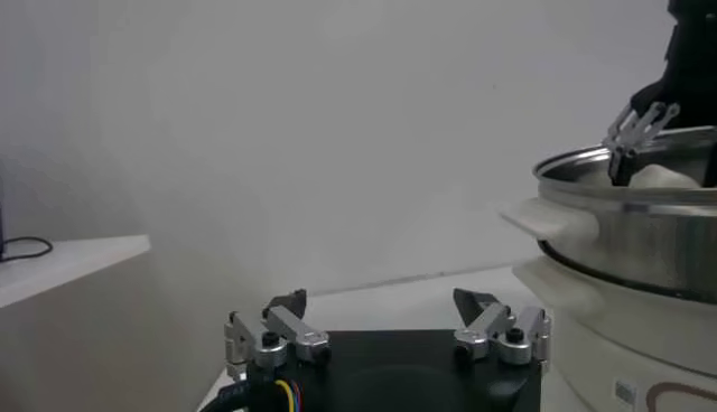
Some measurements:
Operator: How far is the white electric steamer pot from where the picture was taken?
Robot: 10.3 in
